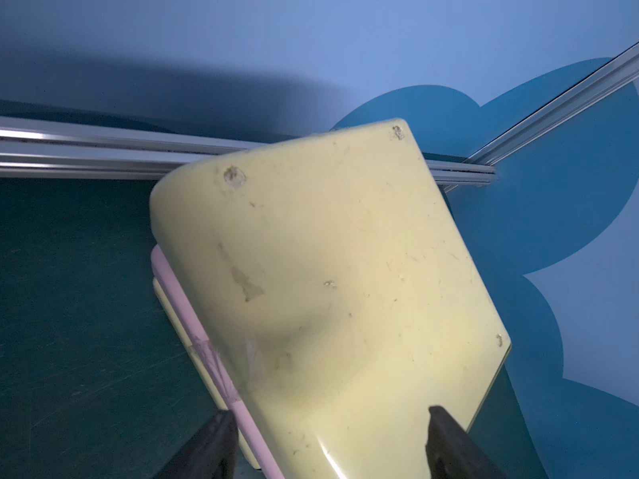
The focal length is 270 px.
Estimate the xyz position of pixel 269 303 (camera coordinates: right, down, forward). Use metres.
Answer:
(-0.022, 0.028, 0.123)

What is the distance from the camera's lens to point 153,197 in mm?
123

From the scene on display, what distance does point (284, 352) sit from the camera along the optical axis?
0.398ft

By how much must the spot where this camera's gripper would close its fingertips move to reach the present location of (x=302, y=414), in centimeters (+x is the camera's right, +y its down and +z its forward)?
(-1.3, 2.1, 2.5)

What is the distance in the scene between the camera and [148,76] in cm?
25.3

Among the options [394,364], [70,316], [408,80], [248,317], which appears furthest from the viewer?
[408,80]

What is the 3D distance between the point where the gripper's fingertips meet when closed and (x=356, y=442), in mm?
52

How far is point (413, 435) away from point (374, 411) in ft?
0.098

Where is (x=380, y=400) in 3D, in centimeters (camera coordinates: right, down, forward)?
(3.2, 7.9, 13.7)

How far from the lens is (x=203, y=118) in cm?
31.0

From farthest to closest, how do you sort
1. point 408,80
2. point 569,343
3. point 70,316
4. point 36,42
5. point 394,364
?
1. point 569,343
2. point 408,80
3. point 70,316
4. point 36,42
5. point 394,364

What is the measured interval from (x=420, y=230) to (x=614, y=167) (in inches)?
21.09

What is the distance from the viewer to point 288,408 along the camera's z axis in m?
0.118

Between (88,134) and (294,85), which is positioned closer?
(88,134)

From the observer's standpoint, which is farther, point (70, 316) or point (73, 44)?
point (70, 316)

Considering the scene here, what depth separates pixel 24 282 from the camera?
251 millimetres

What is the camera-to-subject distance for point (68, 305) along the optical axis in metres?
0.260

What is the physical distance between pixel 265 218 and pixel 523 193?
66.0cm

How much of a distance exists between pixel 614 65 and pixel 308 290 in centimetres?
62.1

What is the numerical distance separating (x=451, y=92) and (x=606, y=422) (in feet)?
2.223

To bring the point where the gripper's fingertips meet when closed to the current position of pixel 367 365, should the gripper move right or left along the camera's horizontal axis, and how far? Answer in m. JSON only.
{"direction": "right", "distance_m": 0.020}

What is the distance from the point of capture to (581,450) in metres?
0.538

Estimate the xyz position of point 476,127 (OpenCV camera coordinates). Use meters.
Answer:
(0.296, -0.197, 0.491)

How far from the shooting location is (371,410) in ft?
0.438

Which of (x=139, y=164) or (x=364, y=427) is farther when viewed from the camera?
(x=139, y=164)

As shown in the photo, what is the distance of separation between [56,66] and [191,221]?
22.2cm

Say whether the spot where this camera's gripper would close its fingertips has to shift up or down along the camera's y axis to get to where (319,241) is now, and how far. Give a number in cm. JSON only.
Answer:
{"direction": "up", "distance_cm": 5.1}
